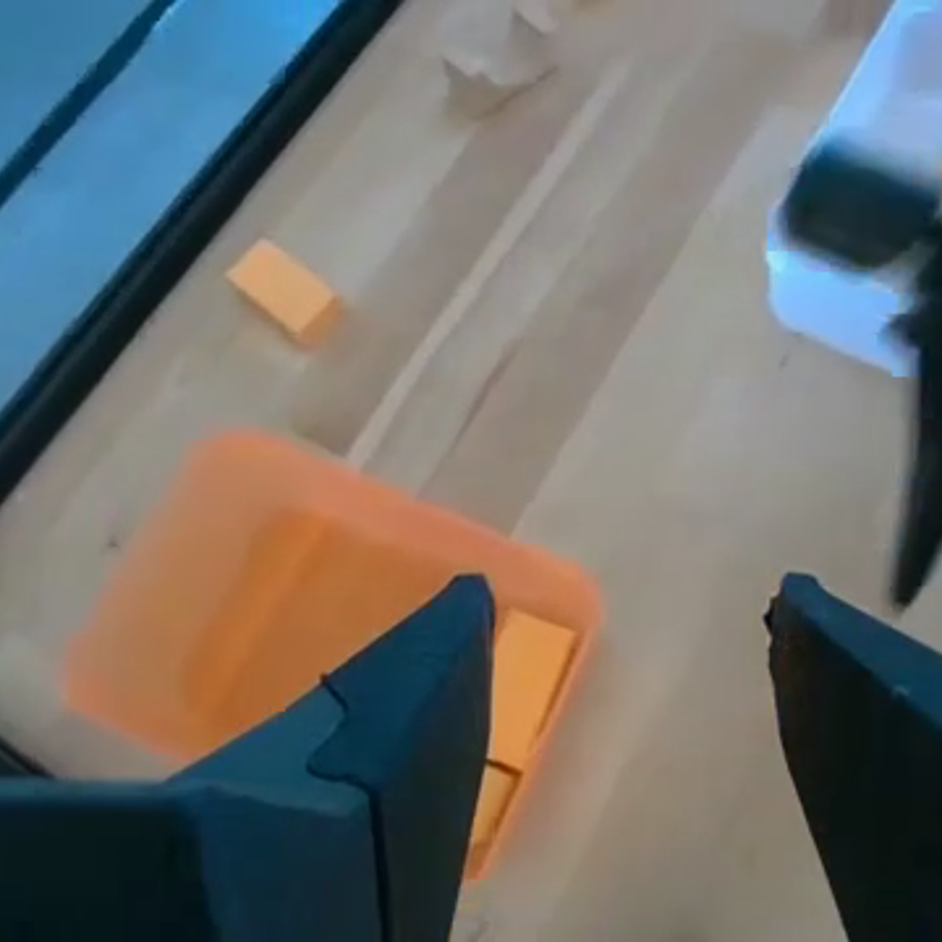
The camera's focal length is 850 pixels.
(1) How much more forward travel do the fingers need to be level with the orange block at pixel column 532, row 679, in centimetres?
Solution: 22.0 centimeters
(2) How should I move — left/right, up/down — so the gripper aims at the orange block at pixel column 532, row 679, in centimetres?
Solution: left: 1.6 centimeters / down: 15.1 centimeters
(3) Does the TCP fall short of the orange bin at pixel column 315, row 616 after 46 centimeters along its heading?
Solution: no
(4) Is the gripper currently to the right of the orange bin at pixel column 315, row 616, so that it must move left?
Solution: yes
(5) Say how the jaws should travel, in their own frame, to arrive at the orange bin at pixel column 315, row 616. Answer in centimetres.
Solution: left: 11.5 centimeters / down: 13.3 centimeters / forward: 24.3 centimeters
